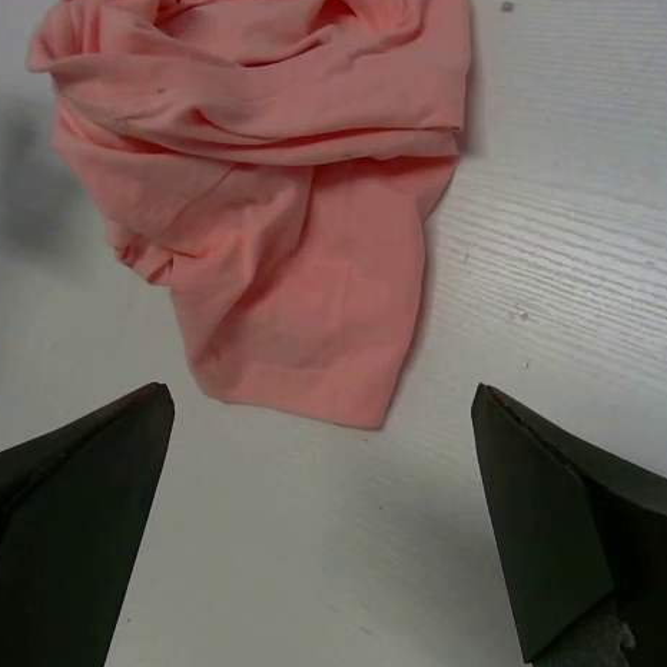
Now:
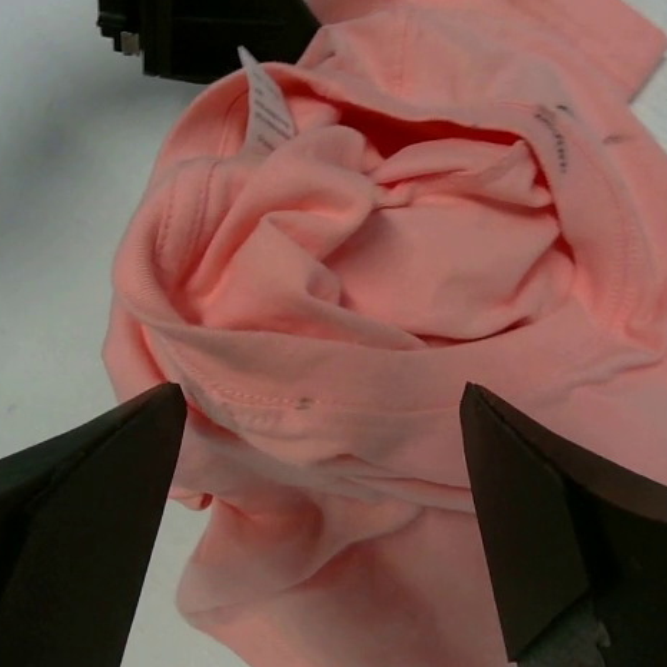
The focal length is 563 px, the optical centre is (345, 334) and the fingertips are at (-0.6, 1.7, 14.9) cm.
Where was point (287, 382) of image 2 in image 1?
[145, 83]
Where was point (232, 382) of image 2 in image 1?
[111, 93]
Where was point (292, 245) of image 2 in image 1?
[122, 11]
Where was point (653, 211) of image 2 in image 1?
out of view
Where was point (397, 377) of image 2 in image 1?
[225, 79]
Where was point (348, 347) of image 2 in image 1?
[180, 59]
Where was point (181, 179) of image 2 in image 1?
[52, 12]
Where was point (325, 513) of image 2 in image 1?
[244, 223]
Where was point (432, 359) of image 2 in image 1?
[250, 72]
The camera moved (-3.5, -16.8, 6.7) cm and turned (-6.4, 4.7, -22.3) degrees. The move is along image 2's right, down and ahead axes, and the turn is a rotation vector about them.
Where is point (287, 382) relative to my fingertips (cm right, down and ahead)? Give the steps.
Same point in image 1: (145, 83)
Lens distortion: small
Corrected for the turn = (145, 83) rotated by (6.4, -4.7, 22.3) degrees = (212, -77)
Parallax in y = -77 - 382 = -459 px
Pixels from centre = -77 - 334 = -411 px
Depth = (focal length * move down - pixels from centre * move ahead) / parallax = (563 * (-16.8) - (-411) * 6.7) / (-459) = (-9458.4 - (-2753.7)) / (-459) = -6704.7 / (-459) = 14.6 cm
Right of the camera = (x - centre x) * depth / focal length = (287 - 345) * 14.6 / 563 = -1.5 cm
Down from the camera = (y - centre y) * depth / focal length = (382 - 334) * 14.6 / 563 = 1.2 cm
From the fingertips = (right, down, depth) - fingertips = (-1.5, 1.2, 14.6) - (-0.6, 1.7, 14.9) = (-0.9, -0.5, -0.3) cm
If I closed now, would that point be between the fingertips? yes
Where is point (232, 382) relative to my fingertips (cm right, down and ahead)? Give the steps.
Same point in image 1: (111, 93)
Lens distortion: small
Corrected for the turn = (111, 93) rotated by (6.4, -4.7, 22.3) degrees = (173, -83)
Parallax in y = -83 - 382 = -465 px
Pixels from centre = -83 - 334 = -417 px
Depth = (focal length * move down - pixels from centre * move ahead) / parallax = (563 * (-16.8) - (-417) * 6.7) / (-465) = (-9458.4 - (-2793.9)) / (-465) = -6664.5 / (-465) = 14.3 cm
Right of the camera = (x - centre x) * depth / focal length = (232 - 345) * 14.3 / 563 = -2.9 cm
Down from the camera = (y - centre y) * depth / focal length = (382 - 334) * 14.3 / 563 = 1.2 cm
From the fingertips = (right, down, depth) - fingertips = (-2.9, 1.2, 14.3) - (-0.6, 1.7, 14.9) = (-2.3, -0.5, -0.6) cm
If I closed now, would that point be between the fingertips? maybe
